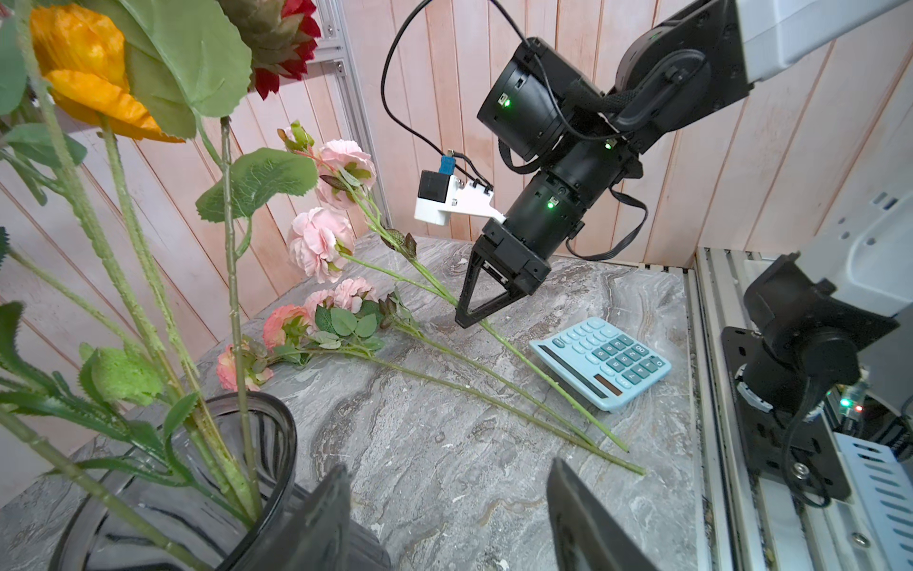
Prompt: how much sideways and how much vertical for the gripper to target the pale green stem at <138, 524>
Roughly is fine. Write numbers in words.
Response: One hundred forty-three millimetres left and sixty-seven millimetres down.

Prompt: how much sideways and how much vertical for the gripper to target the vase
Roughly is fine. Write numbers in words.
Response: One hundred fifty-five millimetres left and sixty-nine millimetres down.

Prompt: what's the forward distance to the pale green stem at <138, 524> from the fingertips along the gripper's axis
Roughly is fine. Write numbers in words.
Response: Twenty-three millimetres.

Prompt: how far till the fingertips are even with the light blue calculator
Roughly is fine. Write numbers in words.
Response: Two hundred fifty-eight millimetres.

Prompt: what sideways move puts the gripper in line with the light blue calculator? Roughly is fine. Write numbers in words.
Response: One hundred ninety-one millimetres right.

